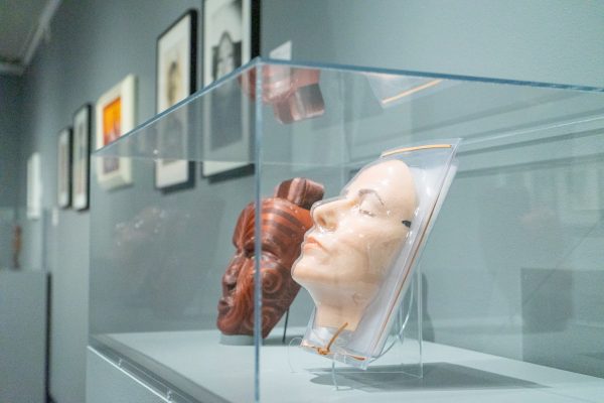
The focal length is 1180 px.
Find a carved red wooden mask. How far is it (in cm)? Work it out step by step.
Position in the image: (274, 257)
Edge pixels: (236, 333), (300, 178)
Span in the image = √((300 − 236)² + (333 − 178)²) = 168 px
Real span ≈ 24.9 cm
Depth = focal length × real span / span in the image = 1180 × 24.9 / 168 = 174.9 cm
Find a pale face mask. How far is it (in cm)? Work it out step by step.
Position in the image: (356, 242)
Edge pixels: (316, 322), (395, 159)
Span in the image = √((395 − 316)² + (322 − 159)²) = 181 px
Real span ≈ 25.4 cm
Depth = focal length × real span / span in the image = 1180 × 25.4 / 181 = 165.6 cm
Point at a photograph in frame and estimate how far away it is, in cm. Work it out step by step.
Position in the image: (171, 95)
Edge pixels: (171, 189), (183, 14)
Span in the image = √((183 − 171)² + (189 − 14)²) = 175 px
Real span ≈ 53.2 cm
Depth = focal length × real span / span in the image = 1180 × 53.2 / 175 = 358.7 cm
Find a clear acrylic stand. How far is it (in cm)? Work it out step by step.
Position in the image: (389, 357)
Edge pixels: (292, 372), (421, 327)
Span in the image = √((421 − 292)² + (372 − 327)²) = 137 px
Real span ≈ 20.3 cm
Depth = focal length × real span / span in the image = 1180 × 20.3 / 137 = 174.8 cm
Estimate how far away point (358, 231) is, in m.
1.66
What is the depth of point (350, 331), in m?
1.66
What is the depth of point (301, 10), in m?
2.85
